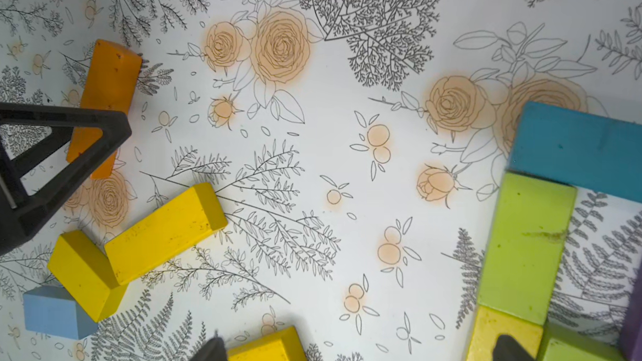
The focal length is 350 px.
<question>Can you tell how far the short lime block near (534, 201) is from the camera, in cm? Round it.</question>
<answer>I'd estimate 16 cm.</answer>
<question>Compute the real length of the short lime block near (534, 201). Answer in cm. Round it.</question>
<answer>6 cm or so.</answer>
